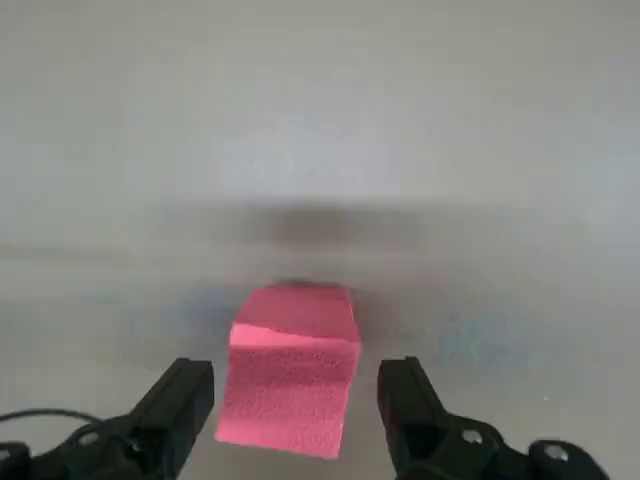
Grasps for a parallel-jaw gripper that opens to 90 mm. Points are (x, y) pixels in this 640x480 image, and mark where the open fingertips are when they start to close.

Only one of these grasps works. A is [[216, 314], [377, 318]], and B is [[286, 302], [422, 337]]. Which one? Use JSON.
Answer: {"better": "A", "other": "finger_hits_object"}

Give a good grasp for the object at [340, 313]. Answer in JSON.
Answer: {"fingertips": [[214, 352], [364, 377]]}

